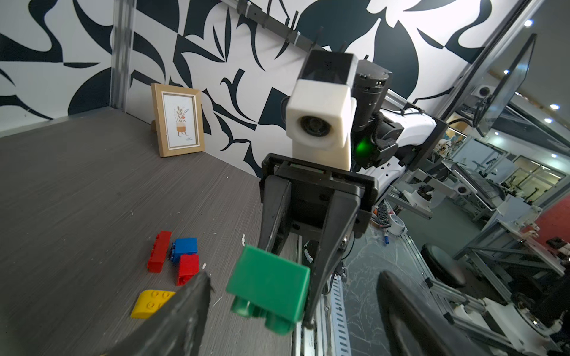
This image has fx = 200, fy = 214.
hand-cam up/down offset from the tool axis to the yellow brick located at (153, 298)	22.6cm down
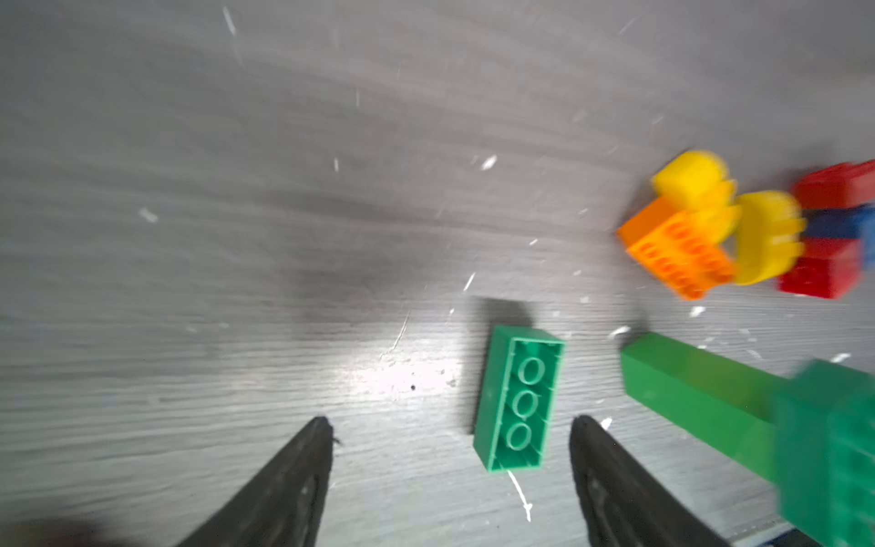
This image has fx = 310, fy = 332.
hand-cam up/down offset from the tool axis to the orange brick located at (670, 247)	1.8cm up
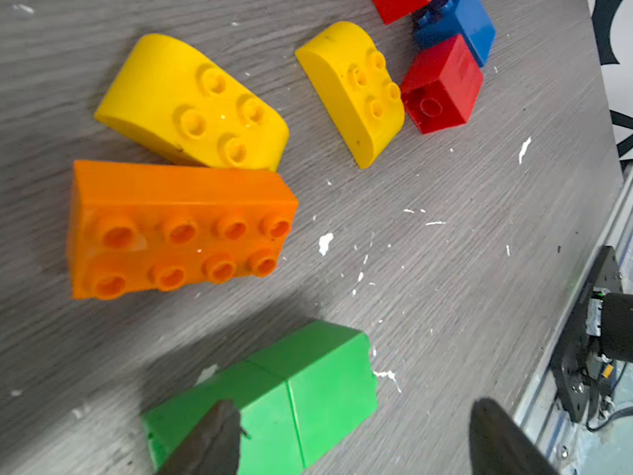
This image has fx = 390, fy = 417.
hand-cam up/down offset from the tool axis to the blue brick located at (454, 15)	7.9cm up
